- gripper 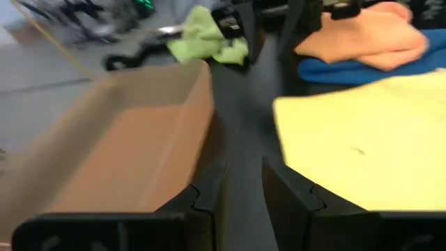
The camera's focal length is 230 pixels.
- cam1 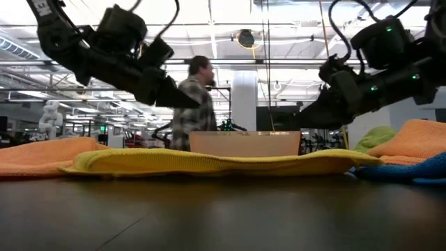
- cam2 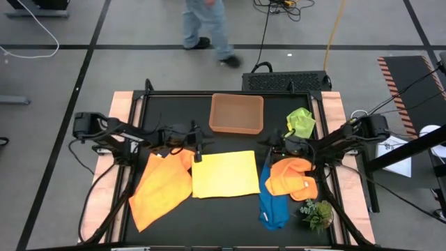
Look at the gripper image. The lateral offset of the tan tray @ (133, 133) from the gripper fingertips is 148 mm to the left.
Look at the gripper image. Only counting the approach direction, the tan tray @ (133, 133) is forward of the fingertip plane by 218 mm.
